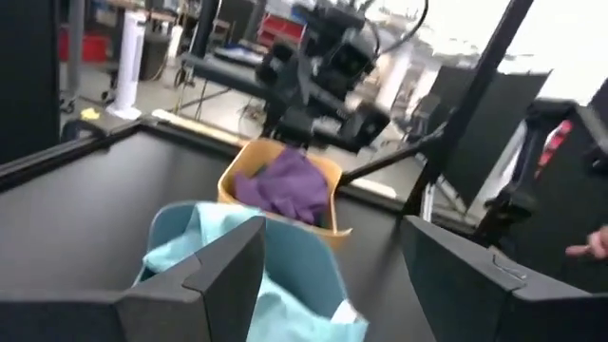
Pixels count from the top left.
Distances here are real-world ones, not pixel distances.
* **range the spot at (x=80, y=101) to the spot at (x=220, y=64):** 103.4 in
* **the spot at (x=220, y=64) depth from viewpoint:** 47.0 in
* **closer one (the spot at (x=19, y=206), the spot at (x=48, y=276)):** the spot at (x=48, y=276)
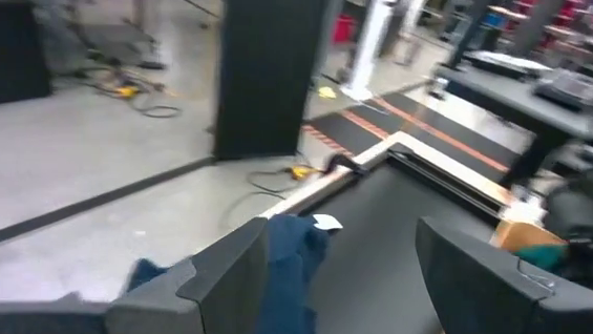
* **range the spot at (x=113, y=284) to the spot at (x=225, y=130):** 36.8 in
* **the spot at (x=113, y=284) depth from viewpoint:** 53.2 in
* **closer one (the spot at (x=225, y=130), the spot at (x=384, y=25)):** the spot at (x=225, y=130)
